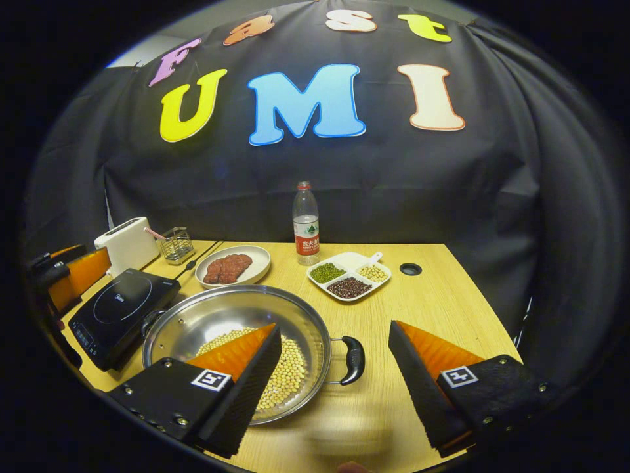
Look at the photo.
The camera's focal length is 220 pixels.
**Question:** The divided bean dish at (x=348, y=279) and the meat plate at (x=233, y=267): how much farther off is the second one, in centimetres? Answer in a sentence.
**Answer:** The front-to-back separation from the divided bean dish at (x=348, y=279) back to the meat plate at (x=233, y=267) is 7.5 cm.

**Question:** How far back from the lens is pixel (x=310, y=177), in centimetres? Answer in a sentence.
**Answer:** In this image, the depth of pixel (x=310, y=177) is roughly 60.0 cm.

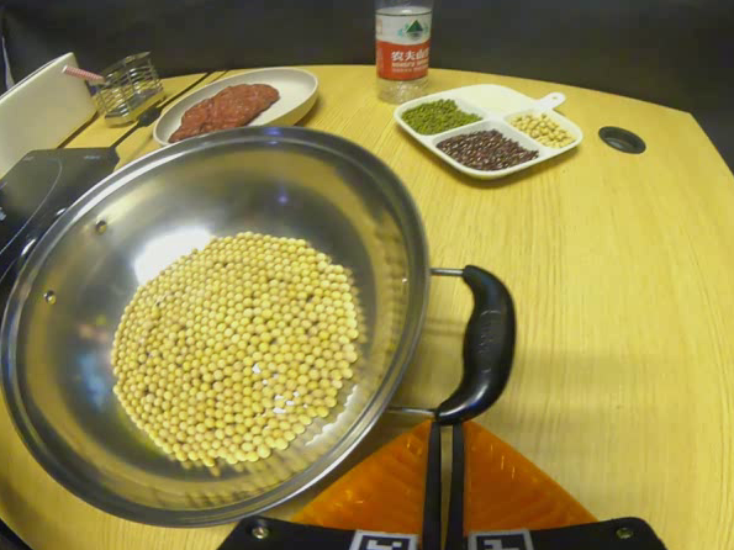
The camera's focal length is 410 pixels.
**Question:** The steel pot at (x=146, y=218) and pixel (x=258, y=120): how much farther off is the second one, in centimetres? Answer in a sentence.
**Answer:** The front-to-back separation from the steel pot at (x=146, y=218) back to pixel (x=258, y=120) is 16.4 cm.

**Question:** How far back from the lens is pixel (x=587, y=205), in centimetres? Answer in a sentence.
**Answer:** In this image, the depth of pixel (x=587, y=205) is roughly 28.6 cm.

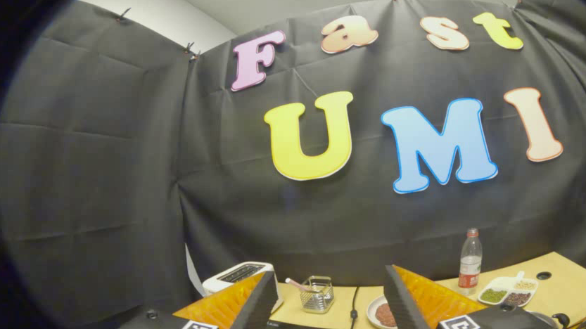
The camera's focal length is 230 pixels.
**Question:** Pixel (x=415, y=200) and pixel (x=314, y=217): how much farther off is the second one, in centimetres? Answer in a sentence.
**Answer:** The front-to-back separation from pixel (x=415, y=200) back to pixel (x=314, y=217) is 13.6 cm.

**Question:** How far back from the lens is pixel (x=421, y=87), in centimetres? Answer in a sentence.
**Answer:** In this image, the depth of pixel (x=421, y=87) is roughly 67.3 cm.

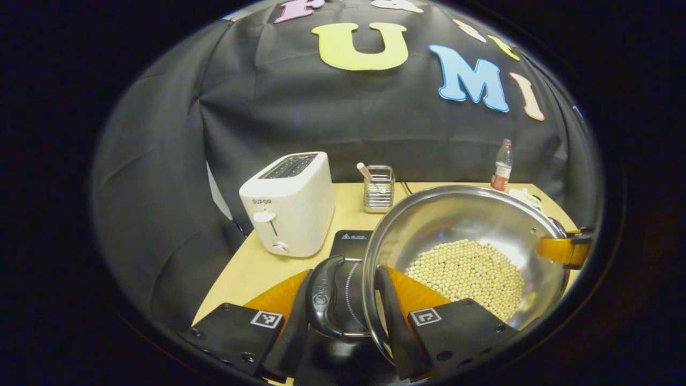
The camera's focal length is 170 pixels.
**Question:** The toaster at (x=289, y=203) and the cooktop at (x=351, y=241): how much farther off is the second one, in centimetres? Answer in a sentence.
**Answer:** The front-to-back separation from the toaster at (x=289, y=203) back to the cooktop at (x=351, y=241) is 4.3 cm.

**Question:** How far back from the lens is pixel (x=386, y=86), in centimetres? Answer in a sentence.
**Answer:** In this image, the depth of pixel (x=386, y=86) is roughly 43.6 cm.

